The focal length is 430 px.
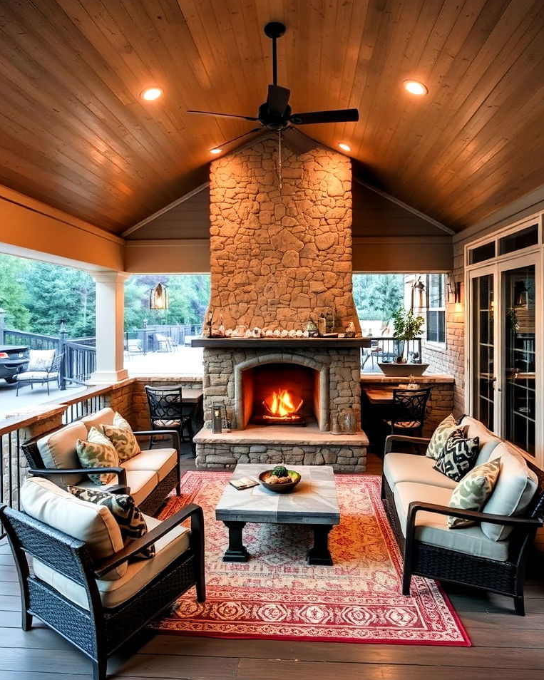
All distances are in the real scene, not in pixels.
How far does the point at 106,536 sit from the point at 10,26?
3.09m

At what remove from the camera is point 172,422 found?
19.5 ft

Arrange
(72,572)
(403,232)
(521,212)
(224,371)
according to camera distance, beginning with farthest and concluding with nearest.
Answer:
(403,232), (224,371), (521,212), (72,572)

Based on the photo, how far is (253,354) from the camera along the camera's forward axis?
5.63 metres

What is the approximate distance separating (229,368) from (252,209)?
2.18 meters

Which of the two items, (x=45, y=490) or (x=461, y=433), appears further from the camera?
(x=461, y=433)

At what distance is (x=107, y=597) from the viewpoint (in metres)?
2.20

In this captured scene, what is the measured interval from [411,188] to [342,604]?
514 cm

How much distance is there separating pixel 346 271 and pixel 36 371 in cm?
718

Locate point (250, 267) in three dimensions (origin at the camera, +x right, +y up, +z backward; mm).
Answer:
(-291, 984, -5889)

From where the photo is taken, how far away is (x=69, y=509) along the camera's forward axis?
2246 mm

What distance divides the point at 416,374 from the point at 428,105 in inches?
160

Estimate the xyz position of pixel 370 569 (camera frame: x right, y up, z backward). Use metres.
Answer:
(0.73, -1.69, -3.20)

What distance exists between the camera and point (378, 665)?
229 cm

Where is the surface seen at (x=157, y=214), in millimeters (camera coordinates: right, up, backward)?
(-1827, 2002, -6889)

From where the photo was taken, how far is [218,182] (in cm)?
592

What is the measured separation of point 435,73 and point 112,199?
3.99 metres

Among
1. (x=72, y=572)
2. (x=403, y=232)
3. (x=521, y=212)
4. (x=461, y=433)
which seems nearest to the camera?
(x=72, y=572)

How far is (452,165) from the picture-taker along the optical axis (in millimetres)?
4691

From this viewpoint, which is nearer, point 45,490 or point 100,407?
point 45,490

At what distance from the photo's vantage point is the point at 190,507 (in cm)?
284

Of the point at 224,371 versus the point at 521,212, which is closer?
the point at 521,212

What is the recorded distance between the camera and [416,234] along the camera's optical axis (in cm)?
678
